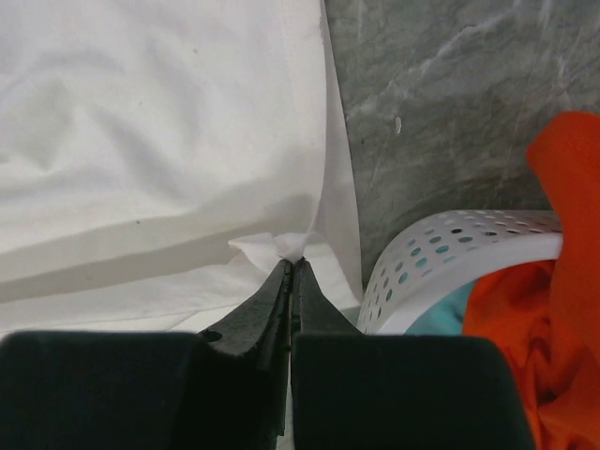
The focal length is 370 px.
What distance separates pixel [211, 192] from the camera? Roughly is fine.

About 21cm.

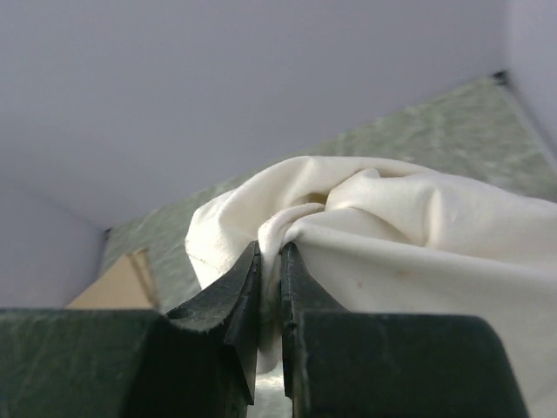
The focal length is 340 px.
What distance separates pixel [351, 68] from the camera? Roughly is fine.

About 69cm.

